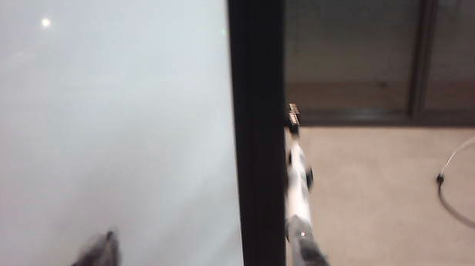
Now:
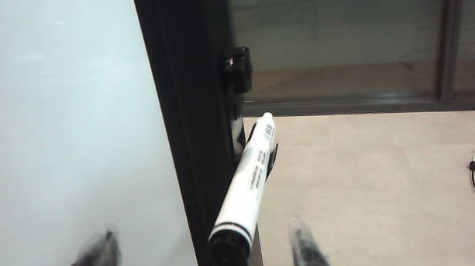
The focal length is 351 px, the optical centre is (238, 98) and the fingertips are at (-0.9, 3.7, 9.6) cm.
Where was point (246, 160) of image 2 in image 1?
[296, 181]
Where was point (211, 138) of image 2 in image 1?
[271, 164]
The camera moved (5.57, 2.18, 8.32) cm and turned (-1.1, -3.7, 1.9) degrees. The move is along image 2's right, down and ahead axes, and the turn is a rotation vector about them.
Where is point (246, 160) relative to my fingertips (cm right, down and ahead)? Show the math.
In image 1: (296, 181)
Lens distortion: small
Without the rotation = (296, 181) rotated by (1.1, 3.7, -1.9) degrees = (322, 173)
Shift in x = 322 - 246 = 76 px
Pixels from centre = 322 - 238 = 84 px
Depth = (focal length · move right - pixels from centre · move ahead) / shift = (351 · 5.57 - 84 · 8.32) / 76 = (1955.07 - 698.88) / 76 = 1256.19 / 76 = 16.5 cm
Right of the camera = (x - centre x) · depth / focal length = (246 - 238) · 16.5 / 351 = 0.4 cm
Down from the camera = (y - centre y) · depth / focal length = (160 - 98) · 16.5 / 351 = 2.9 cm
Offset = (right, down, depth) - fingertips = (0.4, 2.9, 16.5) - (-0.9, 3.7, 9.6) = (1.3, -0.8, 6.9) cm
Is that point where the fingertips would close? no
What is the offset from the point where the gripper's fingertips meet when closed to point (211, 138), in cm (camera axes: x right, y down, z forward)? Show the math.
In image 1: (271, 164)
Lens distortion: small
Without the rotation = (271, 164) rotated by (1.1, 3.7, -1.9) degrees = (296, 156)
Shift in x = 296 - 211 = 85 px
Pixels from centre = 296 - 238 = 58 px
Depth = (focal length · move right - pixels from centre · move ahead) / shift = (351 · 5.57 - 58 · 8.32) / 85 = (1955.07 - 482.56) / 85 = 1472.51 / 85 = 17.3 cm
Right of the camera = (x - centre x) · depth / focal length = (211 - 238) · 17.3 / 351 = -1.3 cm
Down from the camera = (y - centre y) · depth / focal length = (138 - 98) · 17.3 / 351 = 2.0 cm
Offset = (right, down, depth) - fingertips = (-1.3, 2.0, 17.3) - (-0.9, 3.7, 9.6) = (-0.4, -1.7, 7.7) cm
Is that point where the fingertips would close? no
